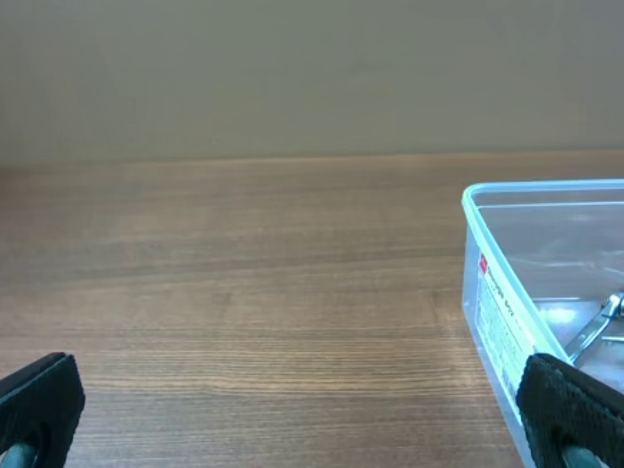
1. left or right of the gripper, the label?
right
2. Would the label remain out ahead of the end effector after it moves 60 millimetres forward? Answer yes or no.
yes
